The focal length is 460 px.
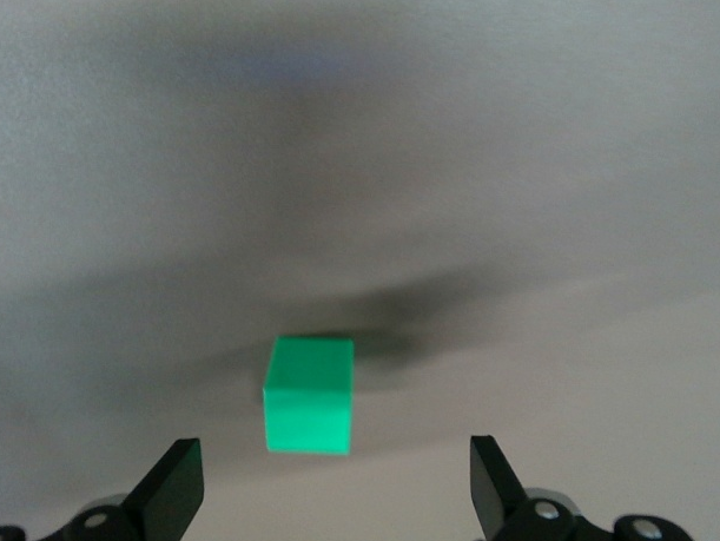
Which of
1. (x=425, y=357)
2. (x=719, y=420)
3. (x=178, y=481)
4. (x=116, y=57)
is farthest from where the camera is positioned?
(x=719, y=420)

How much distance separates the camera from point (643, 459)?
10.28 inches

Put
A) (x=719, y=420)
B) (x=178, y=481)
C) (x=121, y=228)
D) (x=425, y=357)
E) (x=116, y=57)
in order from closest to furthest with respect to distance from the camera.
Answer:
(x=178, y=481)
(x=116, y=57)
(x=121, y=228)
(x=425, y=357)
(x=719, y=420)

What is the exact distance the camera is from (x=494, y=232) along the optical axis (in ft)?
0.623

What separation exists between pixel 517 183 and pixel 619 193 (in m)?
0.042

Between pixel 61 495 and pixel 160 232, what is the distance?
0.196 meters

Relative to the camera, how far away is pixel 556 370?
0.228 metres

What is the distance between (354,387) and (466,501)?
0.119m

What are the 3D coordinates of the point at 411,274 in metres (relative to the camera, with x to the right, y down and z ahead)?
(0.023, 0.002, 0.199)

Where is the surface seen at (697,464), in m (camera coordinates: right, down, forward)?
(0.201, 0.116, 0.264)

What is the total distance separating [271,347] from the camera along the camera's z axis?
21.9 centimetres

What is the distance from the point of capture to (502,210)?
0.606 feet

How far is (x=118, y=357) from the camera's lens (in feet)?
0.721

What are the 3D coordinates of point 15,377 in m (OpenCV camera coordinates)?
(-0.170, 0.053, 0.225)

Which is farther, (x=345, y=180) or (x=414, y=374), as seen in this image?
(x=414, y=374)

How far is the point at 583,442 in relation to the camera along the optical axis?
0.833 ft

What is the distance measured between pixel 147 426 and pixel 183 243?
0.115 m

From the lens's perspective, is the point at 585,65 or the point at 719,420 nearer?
the point at 585,65

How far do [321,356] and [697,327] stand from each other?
18.1 cm

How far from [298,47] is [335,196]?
0.178ft

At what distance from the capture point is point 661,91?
6.38 inches

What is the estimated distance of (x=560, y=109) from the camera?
0.541ft
